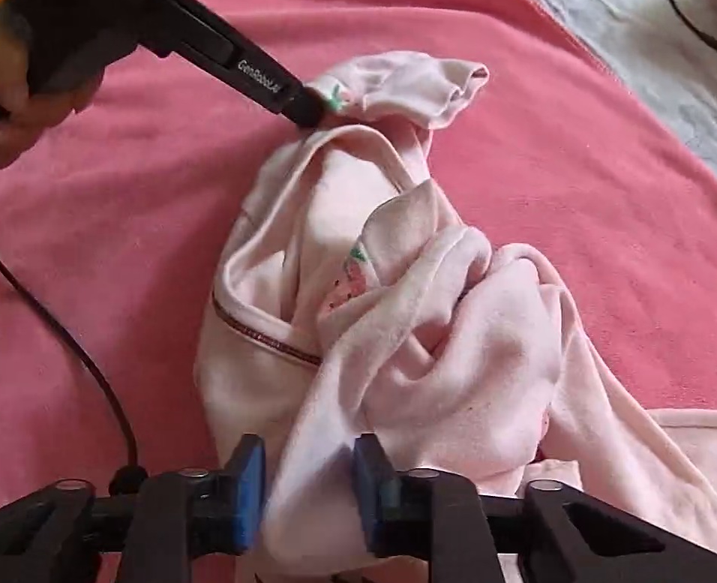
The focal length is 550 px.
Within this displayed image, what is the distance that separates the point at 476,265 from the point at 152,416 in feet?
0.586

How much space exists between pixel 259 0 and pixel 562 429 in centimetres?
39.0

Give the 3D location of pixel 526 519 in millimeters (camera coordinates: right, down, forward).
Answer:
(29, 37, 85)

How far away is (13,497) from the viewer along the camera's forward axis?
243mm

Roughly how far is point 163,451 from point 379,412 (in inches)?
5.90

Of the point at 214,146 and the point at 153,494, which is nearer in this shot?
the point at 153,494

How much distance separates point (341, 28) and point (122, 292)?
24.1 cm

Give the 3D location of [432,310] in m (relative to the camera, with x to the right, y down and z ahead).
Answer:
(0.021, 0.005, 0.156)

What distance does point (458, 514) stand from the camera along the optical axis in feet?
0.264

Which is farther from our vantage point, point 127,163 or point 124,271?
point 127,163

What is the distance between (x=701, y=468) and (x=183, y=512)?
0.252 meters

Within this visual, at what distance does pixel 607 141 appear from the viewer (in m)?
0.320

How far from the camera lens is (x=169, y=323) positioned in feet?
0.929

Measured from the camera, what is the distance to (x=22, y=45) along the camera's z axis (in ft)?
0.550

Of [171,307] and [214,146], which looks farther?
[214,146]

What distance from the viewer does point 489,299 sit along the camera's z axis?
161 mm

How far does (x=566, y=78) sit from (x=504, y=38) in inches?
2.15

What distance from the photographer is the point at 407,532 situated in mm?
89

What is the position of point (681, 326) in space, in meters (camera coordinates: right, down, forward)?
(0.172, 0.016, 0.263)

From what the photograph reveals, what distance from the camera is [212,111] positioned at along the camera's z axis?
0.352 meters

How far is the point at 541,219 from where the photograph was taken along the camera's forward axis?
0.971ft

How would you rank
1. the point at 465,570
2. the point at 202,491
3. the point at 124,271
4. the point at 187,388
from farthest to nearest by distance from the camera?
the point at 124,271 > the point at 187,388 > the point at 202,491 > the point at 465,570

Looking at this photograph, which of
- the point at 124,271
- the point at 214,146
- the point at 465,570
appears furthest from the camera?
the point at 214,146
